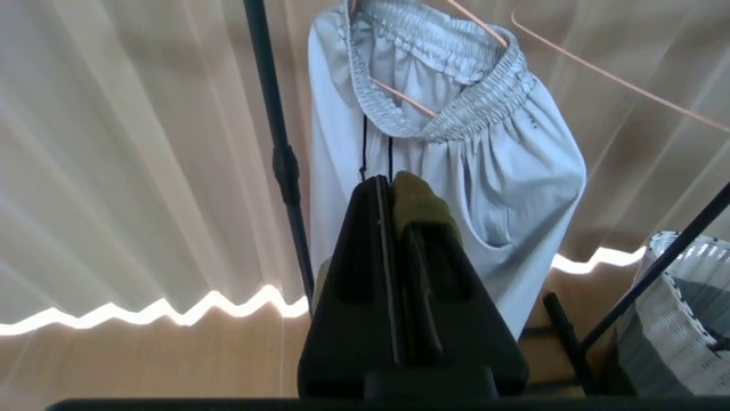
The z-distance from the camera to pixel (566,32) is 65.5 centimetres.
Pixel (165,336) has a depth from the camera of 115.4 centimetres.
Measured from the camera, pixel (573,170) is 32.9 centimetres away.
